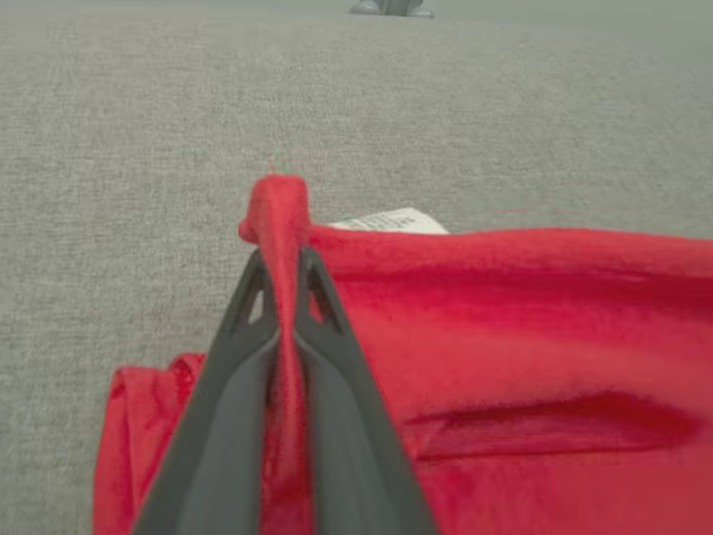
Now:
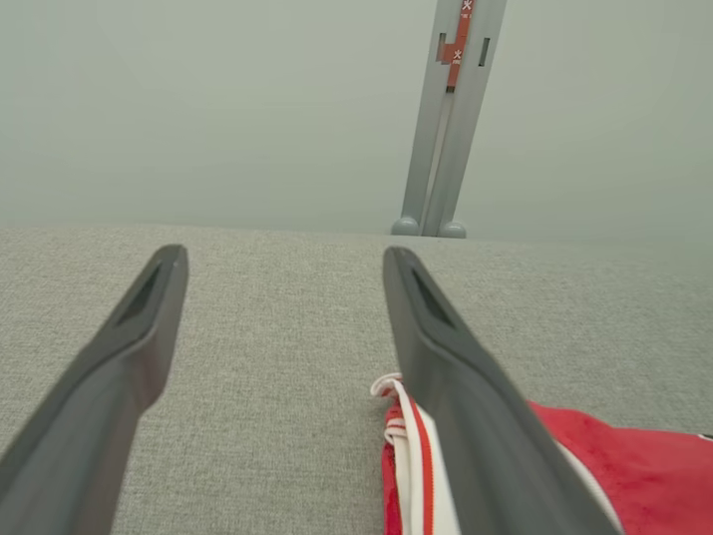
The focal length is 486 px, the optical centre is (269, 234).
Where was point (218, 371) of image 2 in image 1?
[168, 232]
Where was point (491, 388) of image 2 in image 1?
on the gripper
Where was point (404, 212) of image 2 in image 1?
out of view
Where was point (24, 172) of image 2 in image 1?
out of view
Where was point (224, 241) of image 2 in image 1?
[145, 20]
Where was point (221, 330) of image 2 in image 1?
[162, 162]
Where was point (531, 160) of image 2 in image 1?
out of view
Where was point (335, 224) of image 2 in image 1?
[280, 10]
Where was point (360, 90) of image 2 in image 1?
out of view
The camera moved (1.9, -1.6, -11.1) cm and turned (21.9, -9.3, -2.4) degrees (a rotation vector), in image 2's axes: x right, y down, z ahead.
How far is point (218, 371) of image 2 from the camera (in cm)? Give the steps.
In image 1: (168, 232)
Lens distortion: small
Corrected for the turn = (168, 232) rotated by (-21.9, 9.3, 2.4) degrees = (241, 422)
Disparity in y = 422 − 371 = 51 px
Pixels from centre = 422 − 234 = 188 px
Depth = (focal length × move down − pixels from centre × move ahead) / disparity = (486 × (-1.6) − 188 × (-11.1)) / 51 = (-777.6 − (-2086.8)) / 51 = 1309.2 / 51 = 25.7 cm
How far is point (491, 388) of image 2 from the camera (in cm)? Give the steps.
In image 1: it moves with the camera, so can't triangulate
Depth by eye ≈ 7.5 cm
